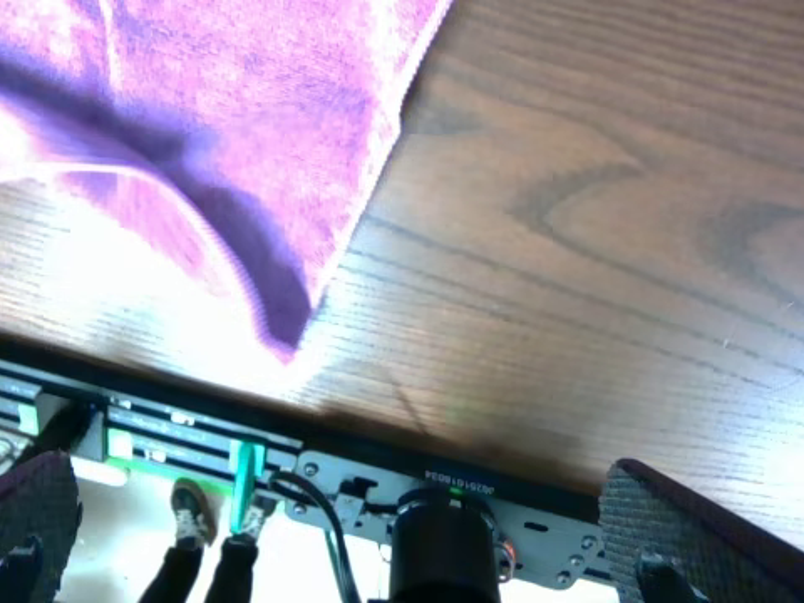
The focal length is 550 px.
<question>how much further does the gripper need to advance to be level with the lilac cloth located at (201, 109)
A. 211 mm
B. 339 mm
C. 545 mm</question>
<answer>A.</answer>
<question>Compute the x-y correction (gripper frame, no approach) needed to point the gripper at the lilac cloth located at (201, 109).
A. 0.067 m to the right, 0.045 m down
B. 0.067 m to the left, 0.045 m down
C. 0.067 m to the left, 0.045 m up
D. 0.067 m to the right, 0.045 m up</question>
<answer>C.</answer>
